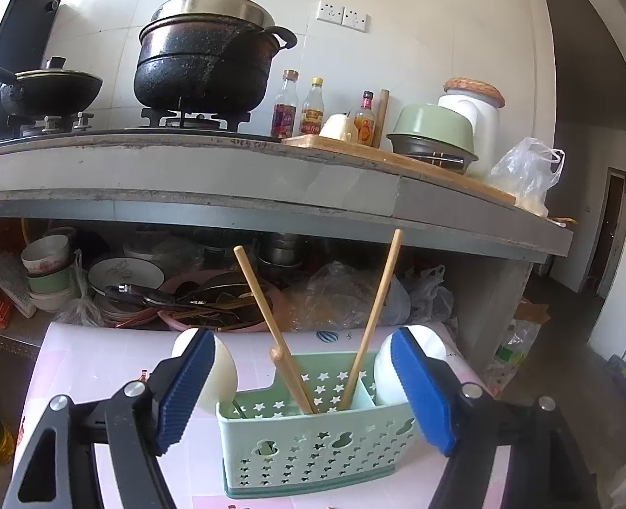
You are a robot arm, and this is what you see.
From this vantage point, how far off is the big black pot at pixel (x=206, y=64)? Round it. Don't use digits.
thirty-six centimetres
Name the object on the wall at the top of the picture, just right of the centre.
Electrical outlets
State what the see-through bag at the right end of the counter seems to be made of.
It seems to be made of thin plastic.
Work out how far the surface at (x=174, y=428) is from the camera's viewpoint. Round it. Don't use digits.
seven centimetres
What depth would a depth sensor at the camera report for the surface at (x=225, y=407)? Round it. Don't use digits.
sixteen centimetres
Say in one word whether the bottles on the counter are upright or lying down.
Upright
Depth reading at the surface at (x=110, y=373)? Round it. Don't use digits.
twenty-eight centimetres
